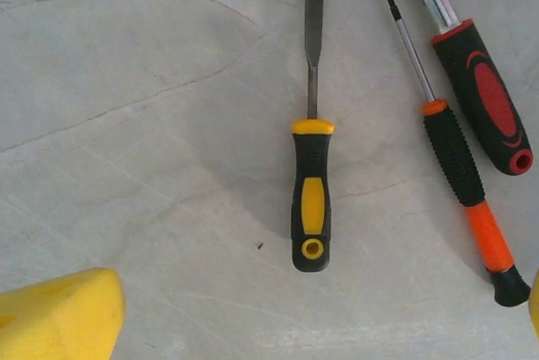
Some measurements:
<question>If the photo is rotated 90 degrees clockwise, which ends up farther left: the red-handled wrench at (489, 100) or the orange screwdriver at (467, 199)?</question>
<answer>the orange screwdriver</answer>
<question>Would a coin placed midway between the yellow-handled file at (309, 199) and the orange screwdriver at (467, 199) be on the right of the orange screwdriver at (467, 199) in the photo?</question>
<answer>no</answer>
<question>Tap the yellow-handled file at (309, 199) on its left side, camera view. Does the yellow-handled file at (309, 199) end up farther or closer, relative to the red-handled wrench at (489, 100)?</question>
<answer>closer</answer>
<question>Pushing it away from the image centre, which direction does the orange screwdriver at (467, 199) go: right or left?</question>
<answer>right</answer>
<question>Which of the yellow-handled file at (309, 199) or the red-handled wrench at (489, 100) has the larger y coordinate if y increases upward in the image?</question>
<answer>the red-handled wrench</answer>
